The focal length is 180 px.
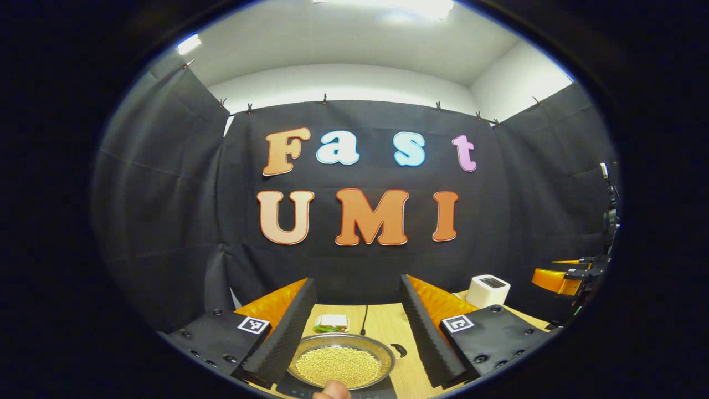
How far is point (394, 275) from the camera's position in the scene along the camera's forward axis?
2.769 ft

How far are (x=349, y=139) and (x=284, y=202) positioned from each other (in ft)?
1.669

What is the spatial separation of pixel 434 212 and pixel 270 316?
90.5 centimetres

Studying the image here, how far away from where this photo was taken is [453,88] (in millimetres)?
1475

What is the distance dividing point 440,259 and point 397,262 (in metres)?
0.234

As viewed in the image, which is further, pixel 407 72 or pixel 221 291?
pixel 407 72

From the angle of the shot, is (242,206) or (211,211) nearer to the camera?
(211,211)

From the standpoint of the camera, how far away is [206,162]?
2.431ft

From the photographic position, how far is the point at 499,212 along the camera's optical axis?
2.719ft

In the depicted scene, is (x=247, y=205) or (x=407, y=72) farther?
(x=407, y=72)

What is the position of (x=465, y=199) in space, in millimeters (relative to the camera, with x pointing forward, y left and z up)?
(853, -622, 7)

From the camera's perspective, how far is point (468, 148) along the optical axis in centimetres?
88.8

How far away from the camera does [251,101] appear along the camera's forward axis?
126.6cm

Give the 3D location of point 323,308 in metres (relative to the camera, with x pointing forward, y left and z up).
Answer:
(0.732, 0.155, -0.619)

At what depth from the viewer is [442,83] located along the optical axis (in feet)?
4.831

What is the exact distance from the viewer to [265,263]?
850mm

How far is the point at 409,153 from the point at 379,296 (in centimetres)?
90.7
